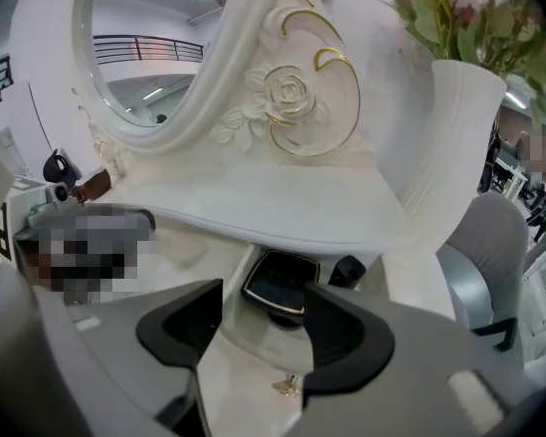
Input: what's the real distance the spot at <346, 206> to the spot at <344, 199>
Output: 1.2 cm
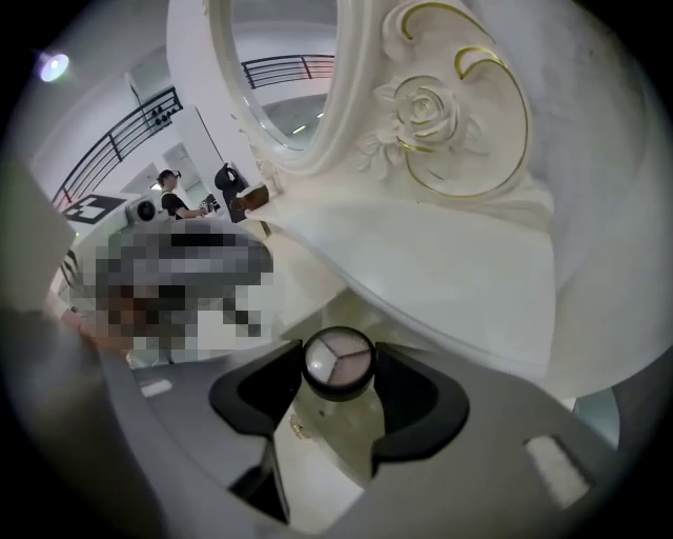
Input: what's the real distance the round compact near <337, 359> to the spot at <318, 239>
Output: 13.3 cm
